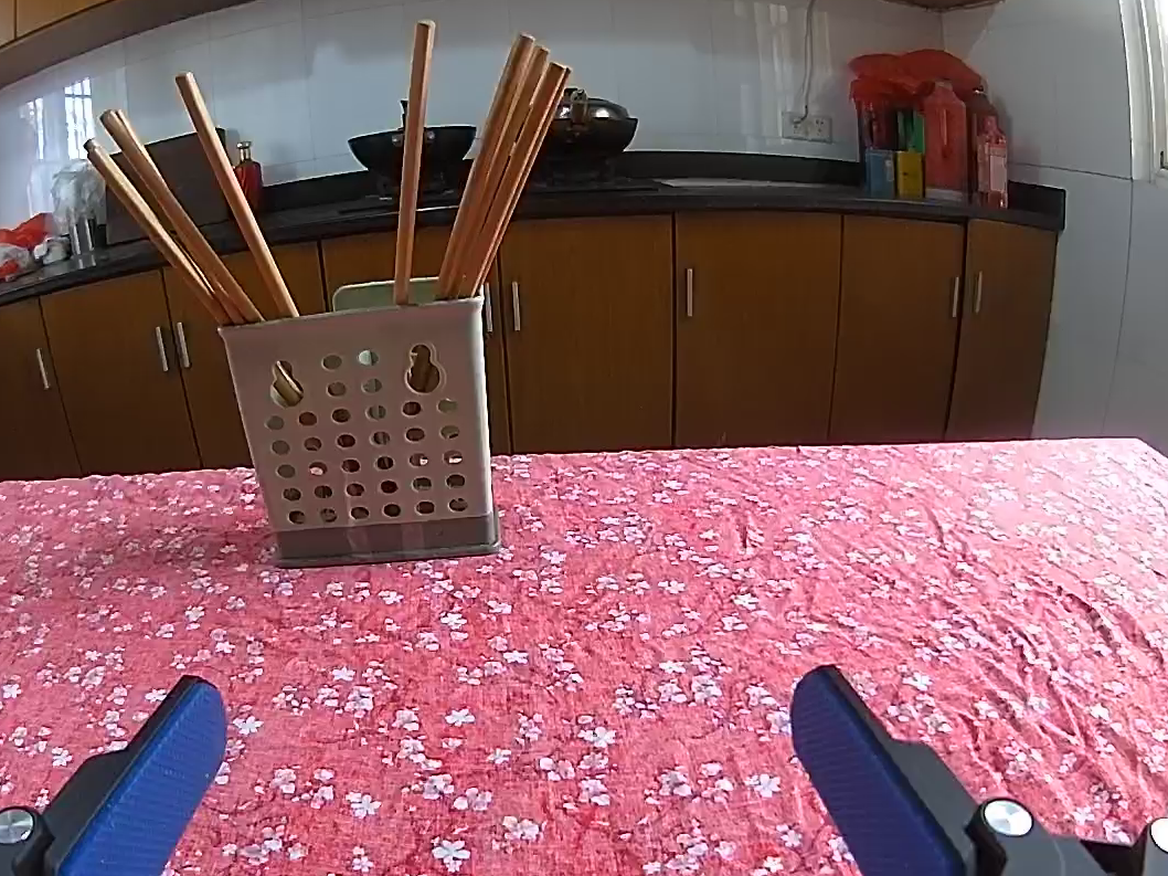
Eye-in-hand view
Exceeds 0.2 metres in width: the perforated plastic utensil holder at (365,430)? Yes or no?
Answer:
No
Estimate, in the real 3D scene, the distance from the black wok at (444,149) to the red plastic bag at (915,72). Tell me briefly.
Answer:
1.402 metres
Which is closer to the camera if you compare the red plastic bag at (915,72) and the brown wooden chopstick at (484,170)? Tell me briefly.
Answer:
The brown wooden chopstick.
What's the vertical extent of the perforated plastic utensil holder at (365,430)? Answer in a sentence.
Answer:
It stands 0.132 metres high.
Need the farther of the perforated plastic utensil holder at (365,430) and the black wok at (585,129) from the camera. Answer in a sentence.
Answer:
The black wok is further.
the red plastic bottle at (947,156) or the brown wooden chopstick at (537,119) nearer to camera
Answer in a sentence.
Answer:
The brown wooden chopstick is in front.
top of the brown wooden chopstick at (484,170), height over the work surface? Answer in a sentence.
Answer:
It reaches 0.250 metres.
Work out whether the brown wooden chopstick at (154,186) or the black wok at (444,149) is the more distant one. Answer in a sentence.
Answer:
The black wok is the more distant one.
